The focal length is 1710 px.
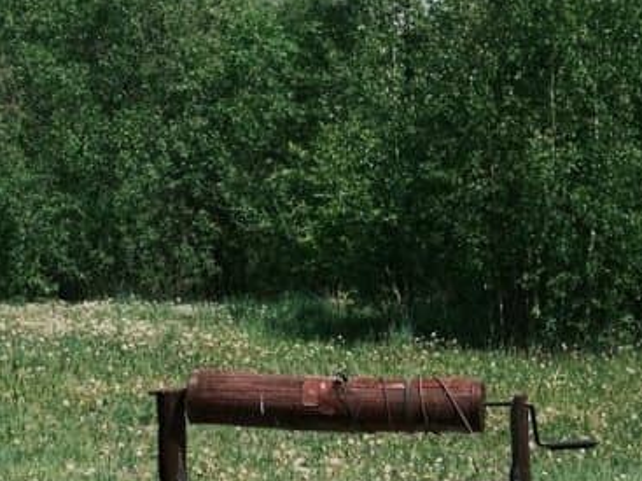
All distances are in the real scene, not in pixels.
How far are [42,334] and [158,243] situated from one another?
17.1 metres

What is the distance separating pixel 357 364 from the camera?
23499 millimetres

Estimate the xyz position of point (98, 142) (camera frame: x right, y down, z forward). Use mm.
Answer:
(-5469, -2417, 41899)

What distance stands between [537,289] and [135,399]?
982 cm

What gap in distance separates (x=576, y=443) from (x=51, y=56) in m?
37.9

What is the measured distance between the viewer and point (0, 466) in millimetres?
14918

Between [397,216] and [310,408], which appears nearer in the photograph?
[310,408]

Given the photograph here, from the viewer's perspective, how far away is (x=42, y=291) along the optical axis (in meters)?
40.0

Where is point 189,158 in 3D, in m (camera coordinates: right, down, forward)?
(-3.31, -2.08, 43.10)

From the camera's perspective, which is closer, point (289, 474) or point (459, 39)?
point (289, 474)

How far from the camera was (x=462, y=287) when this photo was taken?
94.1 ft

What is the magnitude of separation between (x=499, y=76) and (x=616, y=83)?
1.82 metres

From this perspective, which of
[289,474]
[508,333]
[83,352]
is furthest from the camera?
[508,333]

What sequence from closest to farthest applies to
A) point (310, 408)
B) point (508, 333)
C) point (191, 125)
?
point (310, 408), point (508, 333), point (191, 125)

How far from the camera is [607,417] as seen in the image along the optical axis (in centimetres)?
1895

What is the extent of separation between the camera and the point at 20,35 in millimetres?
46144

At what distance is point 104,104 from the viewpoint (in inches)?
1741

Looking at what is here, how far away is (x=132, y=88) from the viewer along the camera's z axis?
44.1 metres

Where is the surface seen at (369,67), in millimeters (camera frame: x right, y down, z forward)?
(1147, -4114, 40941)

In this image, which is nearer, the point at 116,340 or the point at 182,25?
the point at 116,340

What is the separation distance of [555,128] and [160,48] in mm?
18747

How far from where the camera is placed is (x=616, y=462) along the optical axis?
53.7ft

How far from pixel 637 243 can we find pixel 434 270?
4014 millimetres
